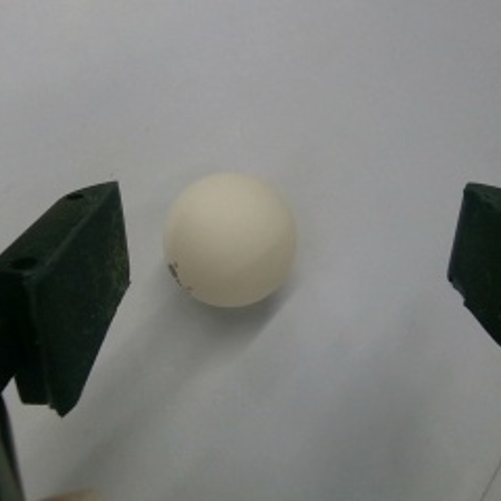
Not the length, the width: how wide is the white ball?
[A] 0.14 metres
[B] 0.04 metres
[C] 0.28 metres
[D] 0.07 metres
[B] 0.04 metres
